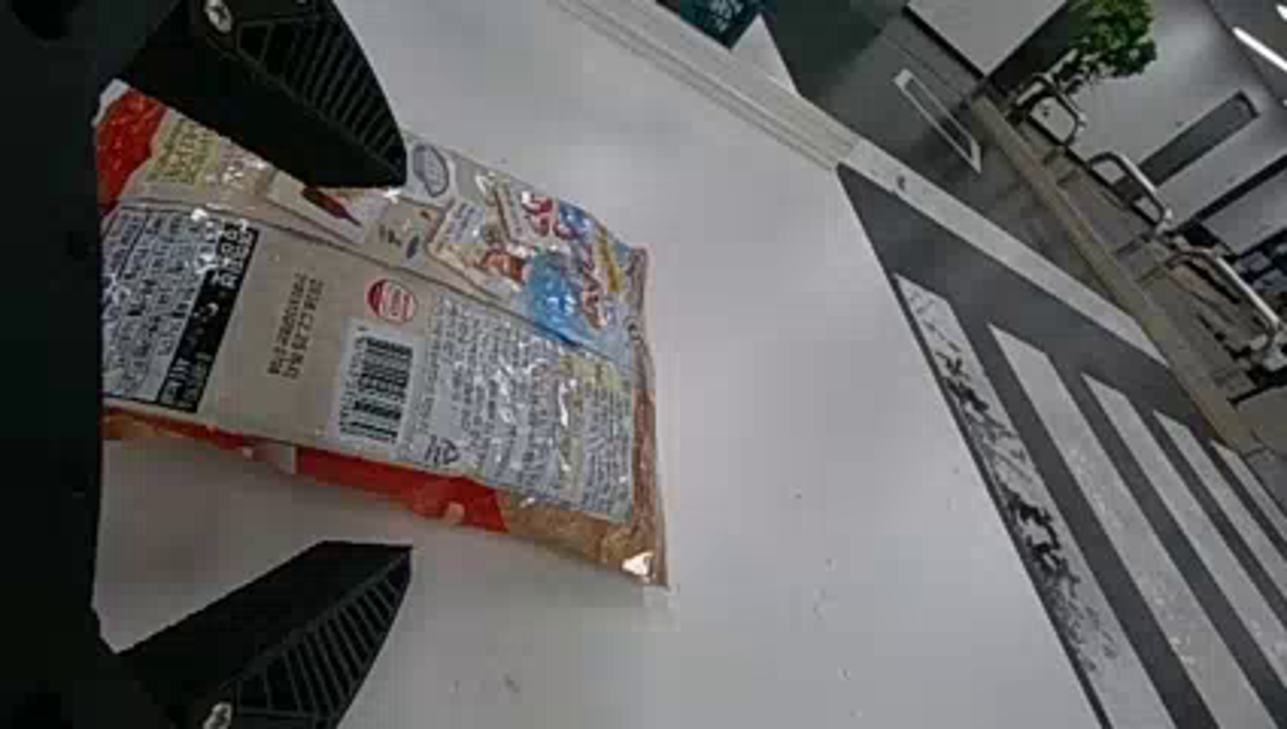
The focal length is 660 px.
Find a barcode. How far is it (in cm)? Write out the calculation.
Position in the image: (377, 384)
Edges: (365, 437), (387, 342)
Apparent size = sqrt((387 - 365)^2 + (437 - 342)^2) = 98 px
True size: about 2.9 cm
Depth = focal length * true size / apparent size = 660 * 2.9 / 98 = 19.5 cm
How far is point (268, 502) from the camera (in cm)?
20.4
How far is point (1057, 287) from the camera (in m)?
4.713
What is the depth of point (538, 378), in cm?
23.0
